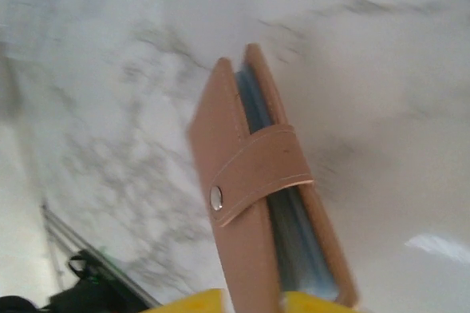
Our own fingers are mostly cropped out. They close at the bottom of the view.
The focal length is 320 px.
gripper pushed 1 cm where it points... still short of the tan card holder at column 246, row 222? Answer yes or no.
yes
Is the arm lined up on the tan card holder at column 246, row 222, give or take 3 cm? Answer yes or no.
yes
